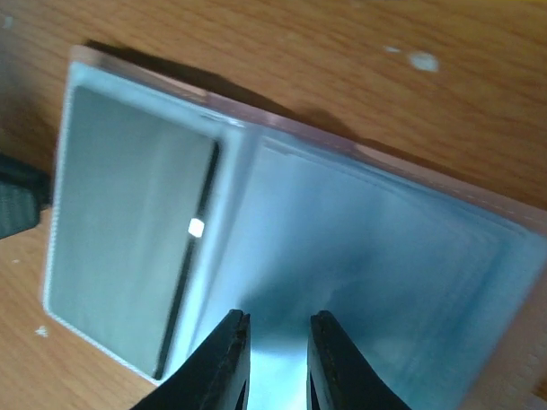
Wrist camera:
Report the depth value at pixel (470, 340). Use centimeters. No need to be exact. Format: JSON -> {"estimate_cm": 8}
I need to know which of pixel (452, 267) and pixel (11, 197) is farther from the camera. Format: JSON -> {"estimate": "pixel (11, 197)"}
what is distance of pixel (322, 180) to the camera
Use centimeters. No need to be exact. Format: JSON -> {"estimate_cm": 8}
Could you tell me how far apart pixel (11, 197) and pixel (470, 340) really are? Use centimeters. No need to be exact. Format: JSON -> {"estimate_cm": 14}
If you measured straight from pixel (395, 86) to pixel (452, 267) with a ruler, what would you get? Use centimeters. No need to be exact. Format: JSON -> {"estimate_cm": 4}
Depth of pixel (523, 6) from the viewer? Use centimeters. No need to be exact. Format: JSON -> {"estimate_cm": 7}
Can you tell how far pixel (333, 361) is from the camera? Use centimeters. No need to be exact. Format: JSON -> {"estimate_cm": 6}
